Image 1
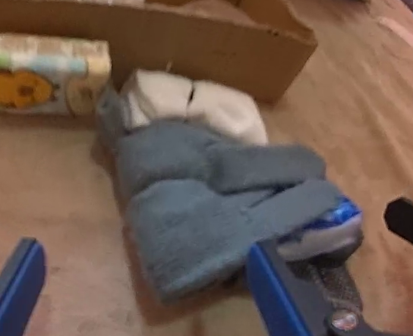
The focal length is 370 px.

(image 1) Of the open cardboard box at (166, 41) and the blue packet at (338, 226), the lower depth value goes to the blue packet.
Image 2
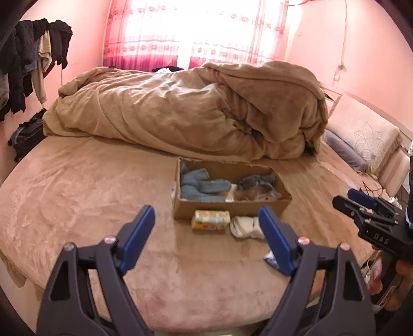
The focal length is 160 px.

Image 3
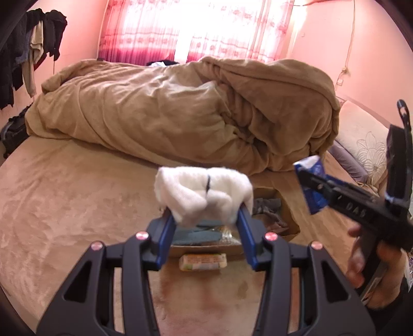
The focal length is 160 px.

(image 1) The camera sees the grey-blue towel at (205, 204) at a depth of 6.2 inches.
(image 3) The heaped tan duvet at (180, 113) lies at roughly 13.8 inches from the camera.
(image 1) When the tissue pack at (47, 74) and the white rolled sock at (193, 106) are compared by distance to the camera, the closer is the tissue pack.
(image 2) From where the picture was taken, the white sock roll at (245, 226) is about 11.0 inches away.
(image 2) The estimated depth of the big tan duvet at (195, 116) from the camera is 17.0 inches.
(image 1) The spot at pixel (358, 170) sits 11.4 inches from the camera.
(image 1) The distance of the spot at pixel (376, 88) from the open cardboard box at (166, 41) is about 12.6 inches.
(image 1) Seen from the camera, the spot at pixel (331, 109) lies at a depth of 13.0 inches.
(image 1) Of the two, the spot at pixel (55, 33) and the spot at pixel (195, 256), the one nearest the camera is the spot at pixel (195, 256).
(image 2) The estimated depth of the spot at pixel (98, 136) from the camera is 19.4 inches.
